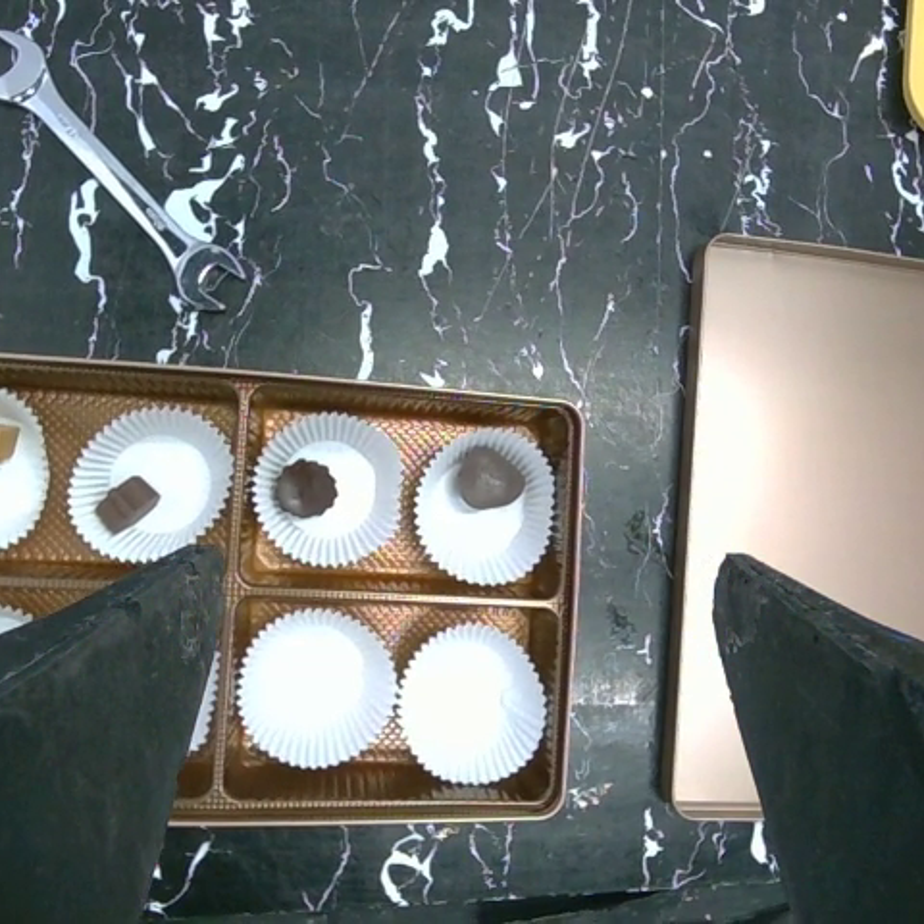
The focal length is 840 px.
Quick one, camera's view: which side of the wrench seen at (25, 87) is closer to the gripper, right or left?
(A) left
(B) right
B
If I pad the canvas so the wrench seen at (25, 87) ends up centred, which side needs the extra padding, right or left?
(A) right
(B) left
B
